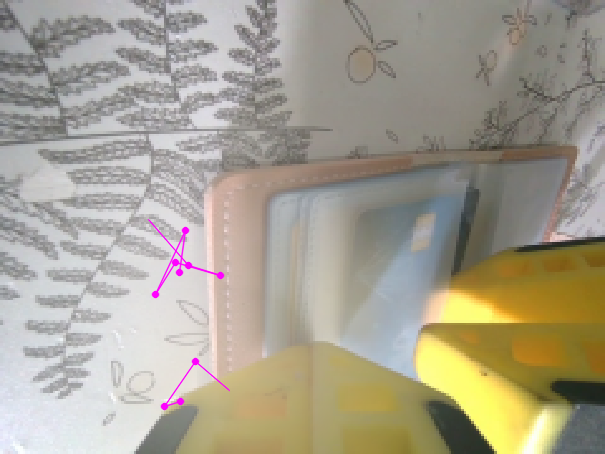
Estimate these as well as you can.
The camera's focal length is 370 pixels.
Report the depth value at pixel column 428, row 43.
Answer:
9.4 centimeters.
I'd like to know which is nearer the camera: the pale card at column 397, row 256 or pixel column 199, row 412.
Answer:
Pixel column 199, row 412.
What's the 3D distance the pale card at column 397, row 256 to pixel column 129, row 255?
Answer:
6.9 centimeters.
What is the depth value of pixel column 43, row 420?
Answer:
7.2 centimeters.
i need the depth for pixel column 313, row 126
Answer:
8.3 centimeters.
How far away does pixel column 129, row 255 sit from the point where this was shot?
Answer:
7.0 centimeters.
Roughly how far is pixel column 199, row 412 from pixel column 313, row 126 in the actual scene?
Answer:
6.1 centimeters.
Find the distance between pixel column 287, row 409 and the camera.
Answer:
6.3 centimeters.
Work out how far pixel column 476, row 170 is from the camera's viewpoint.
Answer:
11.7 centimeters.
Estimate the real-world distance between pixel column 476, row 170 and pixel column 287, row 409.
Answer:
9.3 centimeters.
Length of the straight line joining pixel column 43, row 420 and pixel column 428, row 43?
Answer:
12.2 centimeters.
